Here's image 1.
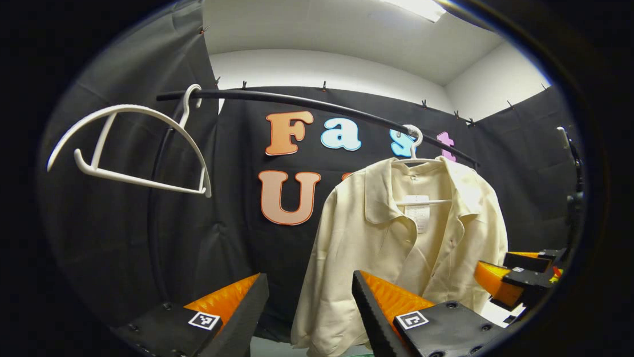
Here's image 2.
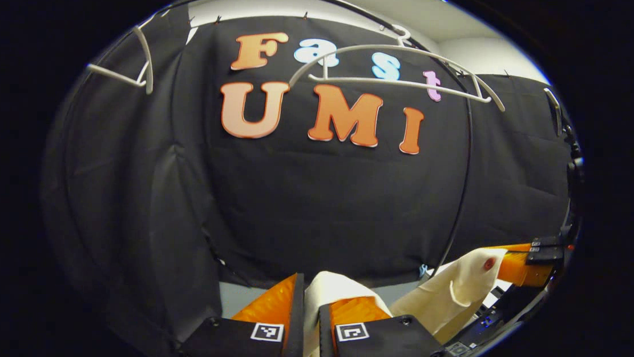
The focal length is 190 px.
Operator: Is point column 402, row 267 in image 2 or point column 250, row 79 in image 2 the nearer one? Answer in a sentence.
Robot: Between point column 402, row 267 in image 2 and point column 250, row 79 in image 2, the one closer to the camera is point column 250, row 79 in image 2.
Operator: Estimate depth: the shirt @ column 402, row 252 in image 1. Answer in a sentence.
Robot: Measured from the camera, the shirt @ column 402, row 252 in image 1 is 32.3 centimetres away.
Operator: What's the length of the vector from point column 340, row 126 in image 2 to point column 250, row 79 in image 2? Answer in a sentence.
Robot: The estimated distance from point column 250, row 79 in image 2 to point column 340, row 126 in image 2 is 54.4 centimetres.
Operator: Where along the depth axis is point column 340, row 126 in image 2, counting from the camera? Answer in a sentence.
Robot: From where the picture was taken, point column 340, row 126 in image 2 is about 89.9 centimetres away.
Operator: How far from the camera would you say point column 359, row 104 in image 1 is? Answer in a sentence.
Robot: The z-distance from the camera to point column 359, row 104 in image 1 is 113.8 centimetres.
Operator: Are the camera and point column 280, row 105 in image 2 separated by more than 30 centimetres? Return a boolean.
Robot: True
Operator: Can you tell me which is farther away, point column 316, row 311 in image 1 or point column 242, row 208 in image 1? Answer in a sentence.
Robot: Of point column 316, row 311 in image 1 and point column 242, row 208 in image 1, the more distant from the viewpoint is point column 242, row 208 in image 1.
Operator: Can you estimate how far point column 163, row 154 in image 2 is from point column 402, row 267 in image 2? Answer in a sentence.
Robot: Measured point to point, point column 402, row 267 in image 2 and point column 163, row 154 in image 2 are 184.5 centimetres apart.
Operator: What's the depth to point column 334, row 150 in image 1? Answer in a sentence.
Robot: The z-distance from the camera to point column 334, row 150 in image 1 is 107.5 centimetres.
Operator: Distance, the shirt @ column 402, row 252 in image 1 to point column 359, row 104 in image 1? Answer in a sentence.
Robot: A string stretched from the shirt @ column 402, row 252 in image 1 to point column 359, row 104 in image 1 would measure 111.4 centimetres.
